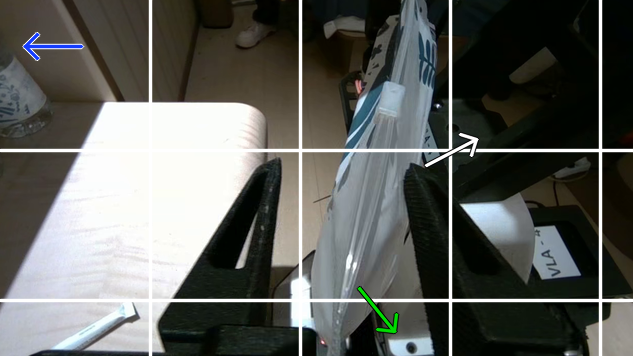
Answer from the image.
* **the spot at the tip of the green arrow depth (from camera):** 13.6 in.
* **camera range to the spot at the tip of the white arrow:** 8.4 in.
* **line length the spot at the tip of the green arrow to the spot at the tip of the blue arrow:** 20.2 in.
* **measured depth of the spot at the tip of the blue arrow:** 14.5 in.
